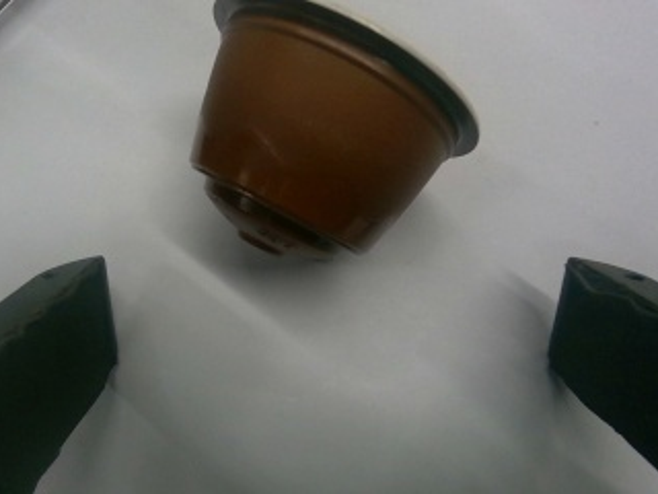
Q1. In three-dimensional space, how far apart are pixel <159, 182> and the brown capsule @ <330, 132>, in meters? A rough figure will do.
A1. 0.06

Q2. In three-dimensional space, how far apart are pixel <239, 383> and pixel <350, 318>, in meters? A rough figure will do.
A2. 0.03

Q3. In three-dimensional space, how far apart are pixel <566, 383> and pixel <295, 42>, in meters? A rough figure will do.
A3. 0.08

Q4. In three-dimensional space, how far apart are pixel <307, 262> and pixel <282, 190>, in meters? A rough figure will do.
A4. 0.04

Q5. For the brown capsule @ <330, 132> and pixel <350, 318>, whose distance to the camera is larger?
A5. pixel <350, 318>

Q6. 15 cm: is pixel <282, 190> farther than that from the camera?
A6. No

